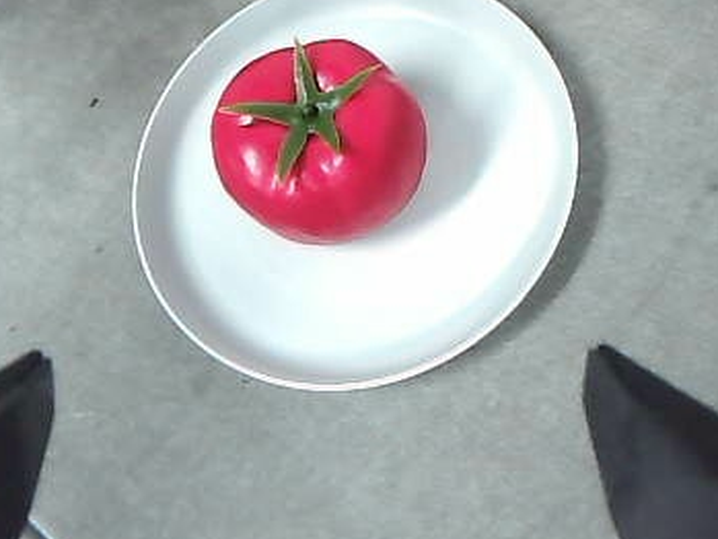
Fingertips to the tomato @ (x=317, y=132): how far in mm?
209 mm
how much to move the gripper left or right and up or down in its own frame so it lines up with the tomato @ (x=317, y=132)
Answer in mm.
1 mm left, 39 mm down
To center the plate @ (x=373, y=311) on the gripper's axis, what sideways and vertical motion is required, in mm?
21 mm right, 115 mm down
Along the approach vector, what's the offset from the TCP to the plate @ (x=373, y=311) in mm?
210 mm
